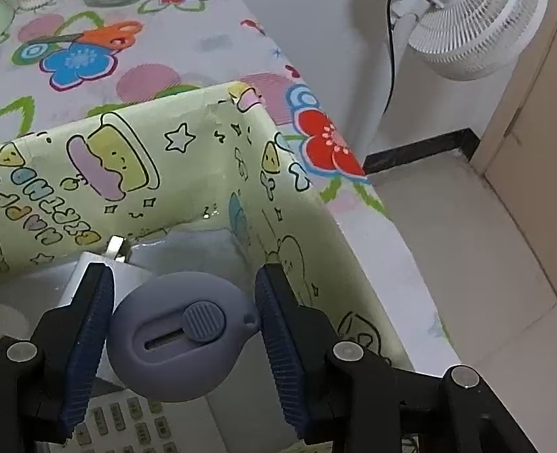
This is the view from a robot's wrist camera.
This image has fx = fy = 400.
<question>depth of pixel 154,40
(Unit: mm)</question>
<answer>The camera is 337 mm from pixel 154,40.</answer>
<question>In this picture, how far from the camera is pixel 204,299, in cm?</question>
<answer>The depth is 11.2 cm.</answer>
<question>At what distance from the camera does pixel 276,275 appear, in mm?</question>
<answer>115 mm, roughly.</answer>
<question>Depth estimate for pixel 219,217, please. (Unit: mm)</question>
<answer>217 mm, roughly.</answer>
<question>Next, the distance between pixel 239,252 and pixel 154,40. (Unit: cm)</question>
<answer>My estimate is 24.1 cm.</answer>
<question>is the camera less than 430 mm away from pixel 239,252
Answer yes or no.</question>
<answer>yes</answer>
